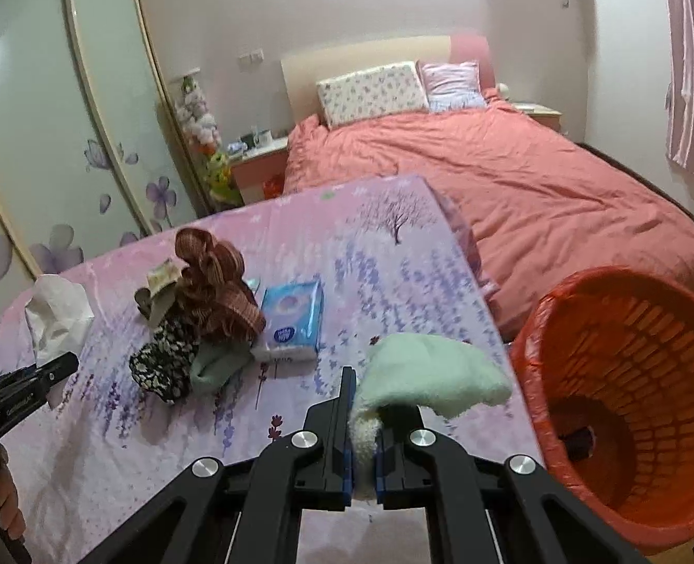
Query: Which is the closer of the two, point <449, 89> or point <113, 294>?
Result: point <113, 294>
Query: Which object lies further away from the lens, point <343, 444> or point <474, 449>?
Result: point <474, 449>
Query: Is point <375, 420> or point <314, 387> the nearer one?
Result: point <375, 420>
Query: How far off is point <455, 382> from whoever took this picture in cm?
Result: about 9.3 centimetres
